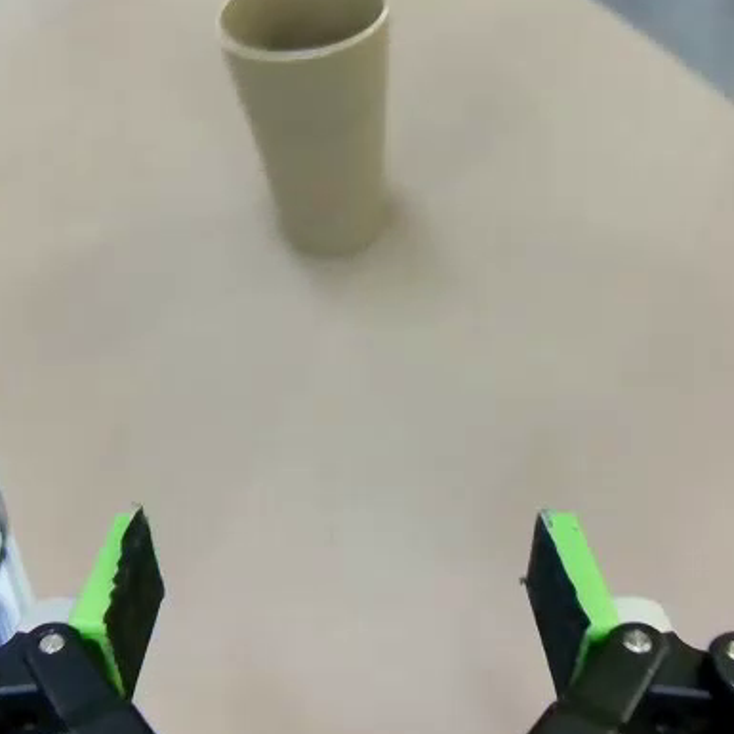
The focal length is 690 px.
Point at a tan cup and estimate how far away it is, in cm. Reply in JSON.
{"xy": [302, 31], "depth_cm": 36.3}
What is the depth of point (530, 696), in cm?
28.4
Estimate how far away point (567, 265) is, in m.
0.412
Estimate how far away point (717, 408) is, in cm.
35.2
